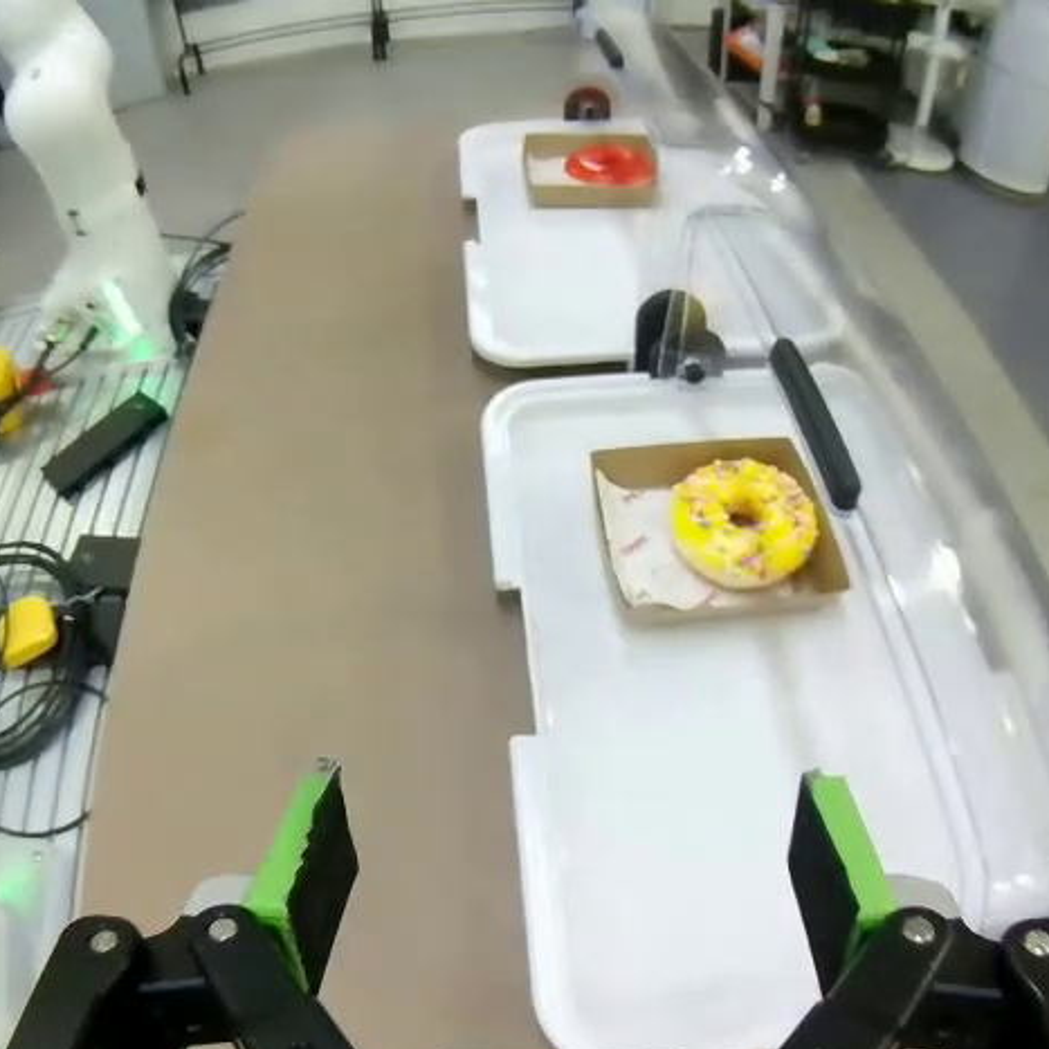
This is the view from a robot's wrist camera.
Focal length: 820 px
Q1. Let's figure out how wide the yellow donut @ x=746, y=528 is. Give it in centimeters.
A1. 9.0 cm

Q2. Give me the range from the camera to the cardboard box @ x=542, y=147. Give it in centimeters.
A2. 84.1 cm

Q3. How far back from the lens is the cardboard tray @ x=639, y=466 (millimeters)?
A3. 537 mm

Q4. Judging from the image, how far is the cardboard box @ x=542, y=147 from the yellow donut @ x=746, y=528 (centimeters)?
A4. 58.2 cm

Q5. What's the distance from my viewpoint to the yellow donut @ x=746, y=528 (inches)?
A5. 19.2 in

